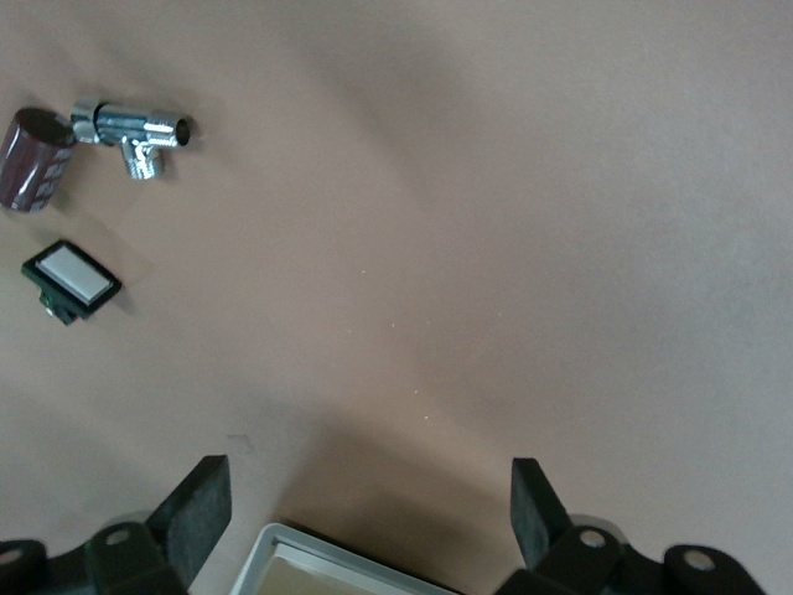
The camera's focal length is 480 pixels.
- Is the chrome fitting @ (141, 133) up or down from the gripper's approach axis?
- up
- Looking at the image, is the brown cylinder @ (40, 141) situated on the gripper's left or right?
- left
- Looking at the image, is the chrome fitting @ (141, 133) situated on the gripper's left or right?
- left
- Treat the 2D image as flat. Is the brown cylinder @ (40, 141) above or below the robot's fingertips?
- above
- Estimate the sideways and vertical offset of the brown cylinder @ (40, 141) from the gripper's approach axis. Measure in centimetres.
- 18.9 centimetres left, then 14.2 centimetres up
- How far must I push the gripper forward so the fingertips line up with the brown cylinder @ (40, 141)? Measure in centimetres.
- 11.1 centimetres
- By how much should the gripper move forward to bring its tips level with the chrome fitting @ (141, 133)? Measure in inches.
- 4.0 inches
